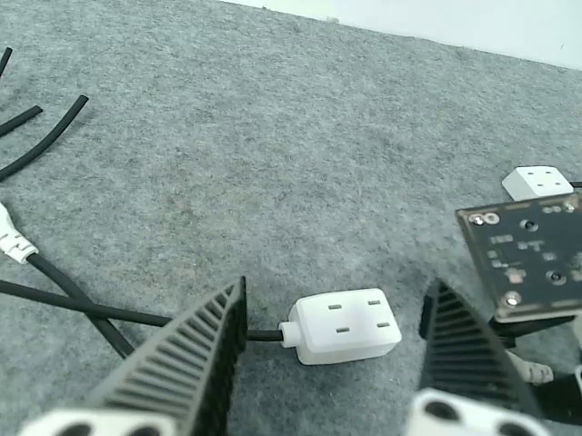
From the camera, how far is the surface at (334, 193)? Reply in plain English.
The estimated depth of the surface at (334, 193) from the camera is 27.3 centimetres.
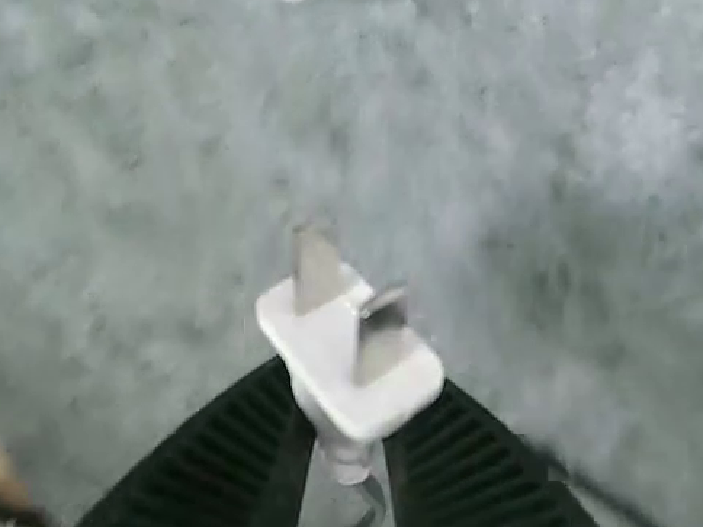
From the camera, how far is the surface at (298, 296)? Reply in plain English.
The estimated depth of the surface at (298, 296) from the camera is 11.2 centimetres.
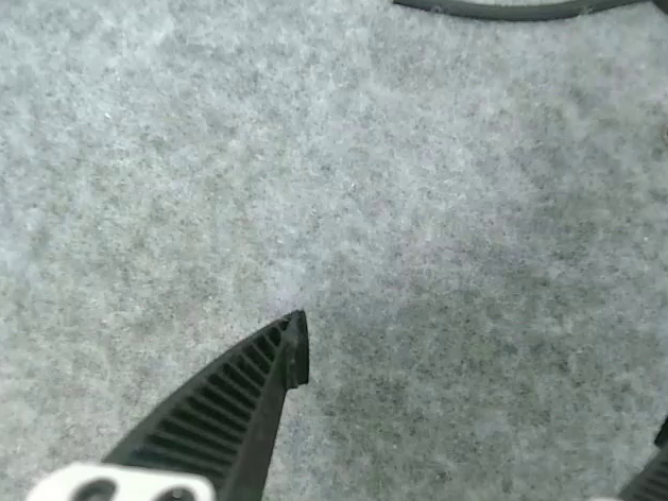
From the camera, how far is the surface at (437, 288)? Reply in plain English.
The estimated depth of the surface at (437, 288) from the camera is 13.7 centimetres.
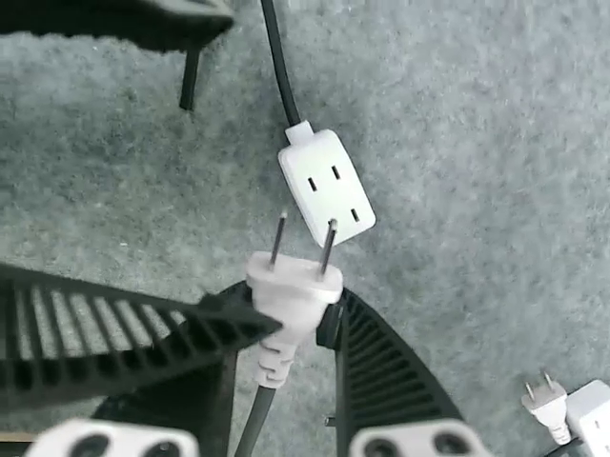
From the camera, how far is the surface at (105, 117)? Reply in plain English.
The estimated depth of the surface at (105, 117) from the camera is 19.3 centimetres.
